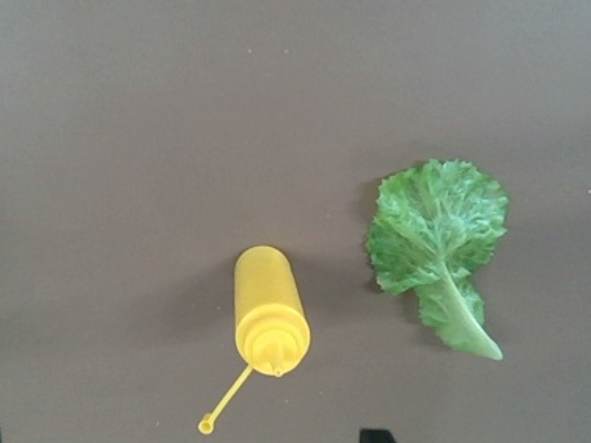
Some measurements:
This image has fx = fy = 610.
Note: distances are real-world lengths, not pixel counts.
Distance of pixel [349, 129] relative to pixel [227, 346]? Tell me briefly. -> Straight line: 216 millimetres.
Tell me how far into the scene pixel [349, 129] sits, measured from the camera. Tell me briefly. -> 499 millimetres.
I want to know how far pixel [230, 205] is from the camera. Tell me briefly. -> Roughly 506 millimetres from the viewpoint.
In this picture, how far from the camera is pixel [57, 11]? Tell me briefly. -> Estimated at 452 millimetres.
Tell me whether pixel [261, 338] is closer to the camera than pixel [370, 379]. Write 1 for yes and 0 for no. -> 1
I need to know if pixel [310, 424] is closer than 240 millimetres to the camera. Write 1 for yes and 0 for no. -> 0
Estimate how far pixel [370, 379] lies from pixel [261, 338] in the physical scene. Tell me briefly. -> roughly 215 millimetres
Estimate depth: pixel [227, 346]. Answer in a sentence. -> The camera is 538 millimetres from pixel [227, 346].
